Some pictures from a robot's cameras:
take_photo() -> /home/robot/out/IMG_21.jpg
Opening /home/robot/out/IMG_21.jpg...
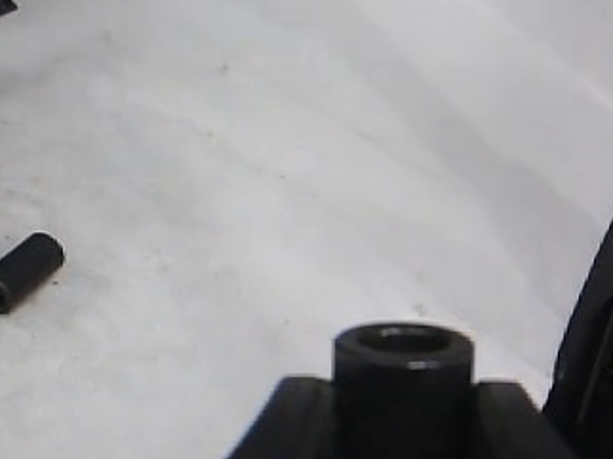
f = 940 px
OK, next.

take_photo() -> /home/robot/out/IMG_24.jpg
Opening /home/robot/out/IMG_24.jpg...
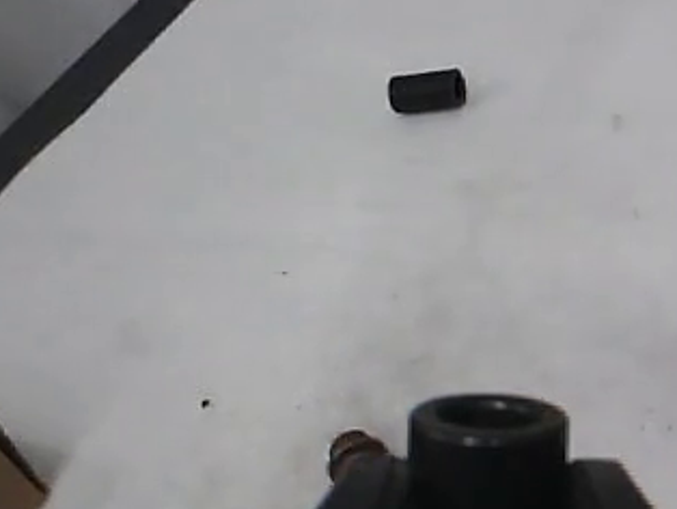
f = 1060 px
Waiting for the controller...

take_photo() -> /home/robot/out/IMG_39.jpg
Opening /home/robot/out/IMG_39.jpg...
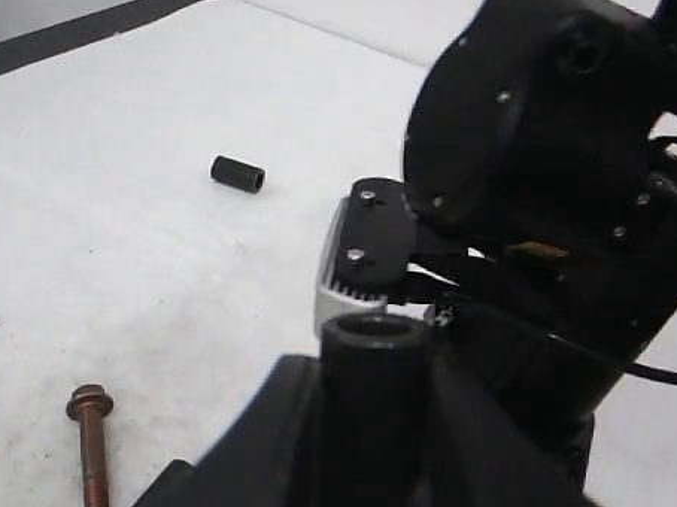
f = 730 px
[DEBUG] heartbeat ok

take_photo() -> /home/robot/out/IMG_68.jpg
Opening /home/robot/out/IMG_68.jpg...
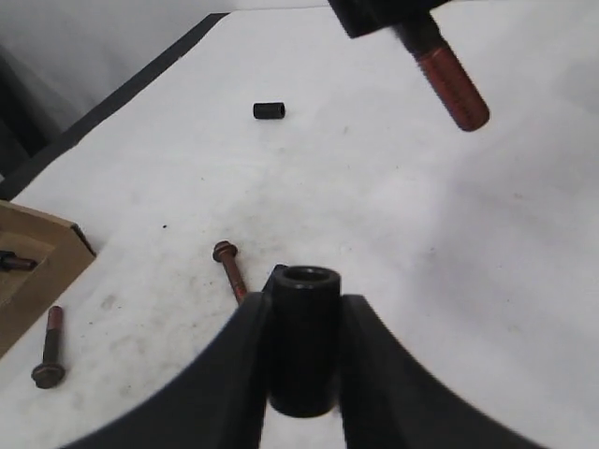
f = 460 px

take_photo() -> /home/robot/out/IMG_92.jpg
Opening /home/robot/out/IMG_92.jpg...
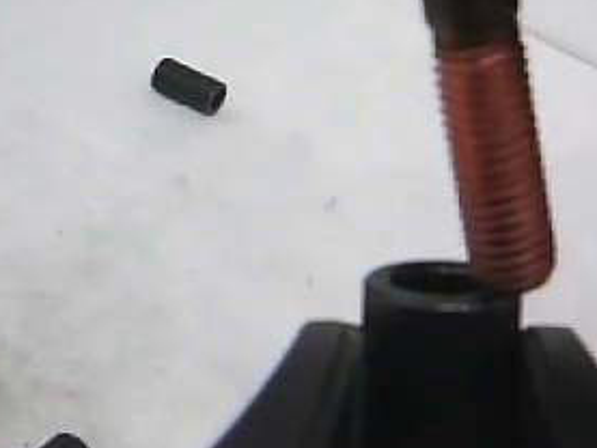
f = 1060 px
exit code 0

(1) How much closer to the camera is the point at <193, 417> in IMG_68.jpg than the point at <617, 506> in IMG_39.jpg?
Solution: 27.3 cm
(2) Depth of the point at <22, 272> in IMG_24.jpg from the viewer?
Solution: Around 53.5 cm
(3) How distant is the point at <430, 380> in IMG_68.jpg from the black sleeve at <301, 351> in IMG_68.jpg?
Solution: Around 3.5 cm
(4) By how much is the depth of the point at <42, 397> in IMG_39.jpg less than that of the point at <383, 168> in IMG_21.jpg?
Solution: 19.8 cm
